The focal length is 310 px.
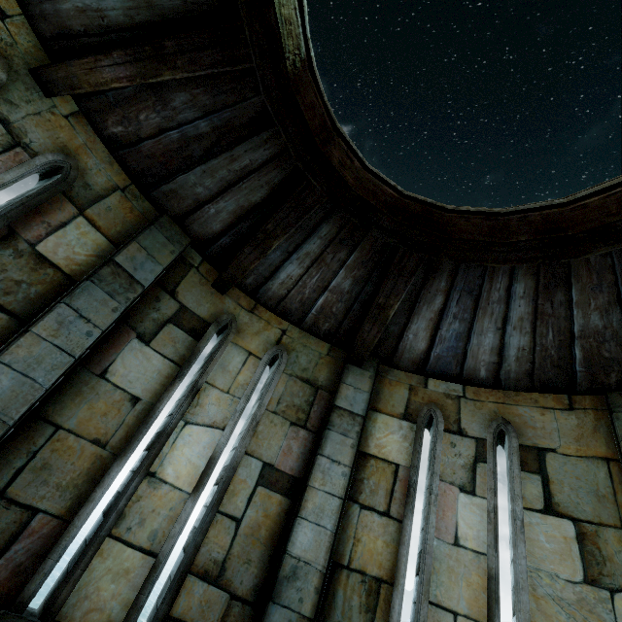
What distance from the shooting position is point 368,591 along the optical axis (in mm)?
3402

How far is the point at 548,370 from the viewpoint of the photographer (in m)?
4.00

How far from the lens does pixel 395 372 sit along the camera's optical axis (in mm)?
5125

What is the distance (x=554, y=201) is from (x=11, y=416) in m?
5.21

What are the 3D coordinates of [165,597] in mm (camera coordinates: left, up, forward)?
(1455, -2867, 3115)

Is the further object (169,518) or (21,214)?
(169,518)

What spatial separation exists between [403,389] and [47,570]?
453cm

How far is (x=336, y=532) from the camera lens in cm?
369

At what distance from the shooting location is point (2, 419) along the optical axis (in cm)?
278

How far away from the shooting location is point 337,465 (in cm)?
407

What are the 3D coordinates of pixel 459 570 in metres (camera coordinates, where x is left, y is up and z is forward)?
(-1.63, -2.84, 3.42)

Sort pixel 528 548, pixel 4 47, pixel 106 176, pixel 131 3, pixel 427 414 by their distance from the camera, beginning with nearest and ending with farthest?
pixel 131 3 < pixel 4 47 < pixel 528 548 < pixel 106 176 < pixel 427 414

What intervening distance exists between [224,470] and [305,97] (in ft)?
13.4

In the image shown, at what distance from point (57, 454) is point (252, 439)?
204cm

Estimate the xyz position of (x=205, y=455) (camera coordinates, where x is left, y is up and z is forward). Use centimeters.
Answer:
(130, -178, 384)

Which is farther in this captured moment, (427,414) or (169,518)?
(427,414)

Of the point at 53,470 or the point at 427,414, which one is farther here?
the point at 427,414

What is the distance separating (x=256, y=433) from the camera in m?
4.19

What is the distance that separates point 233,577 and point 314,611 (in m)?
0.91

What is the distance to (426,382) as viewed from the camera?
4.97 metres

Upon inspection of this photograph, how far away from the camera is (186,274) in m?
4.51

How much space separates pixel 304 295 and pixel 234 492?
2.68 metres

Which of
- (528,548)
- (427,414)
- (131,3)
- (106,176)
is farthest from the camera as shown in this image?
(427,414)
